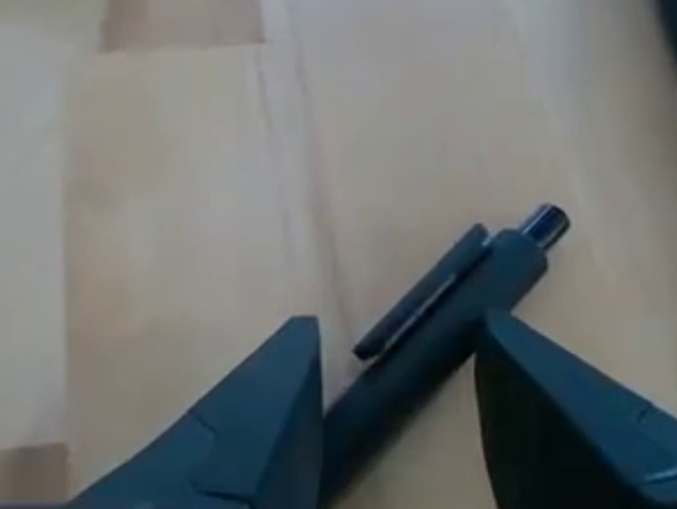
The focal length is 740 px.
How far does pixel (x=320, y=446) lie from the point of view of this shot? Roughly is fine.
96 mm.

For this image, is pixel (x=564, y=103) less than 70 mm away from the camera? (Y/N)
N.

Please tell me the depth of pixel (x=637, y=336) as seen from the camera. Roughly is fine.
115 mm.

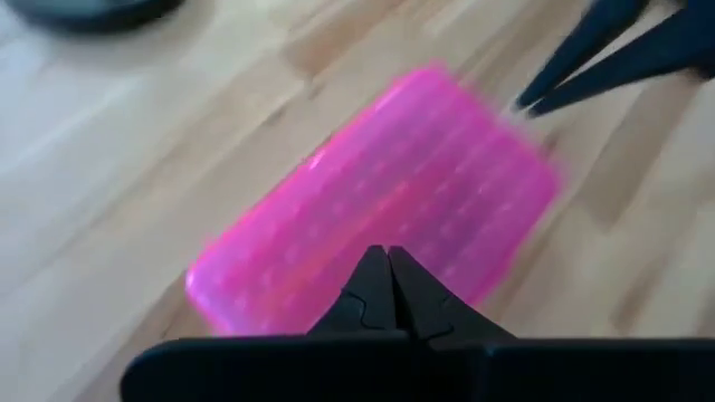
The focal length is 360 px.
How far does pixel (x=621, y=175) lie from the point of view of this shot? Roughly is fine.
313 mm.

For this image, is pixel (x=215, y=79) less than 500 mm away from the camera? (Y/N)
Y.

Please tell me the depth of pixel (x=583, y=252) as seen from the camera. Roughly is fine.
286 mm.

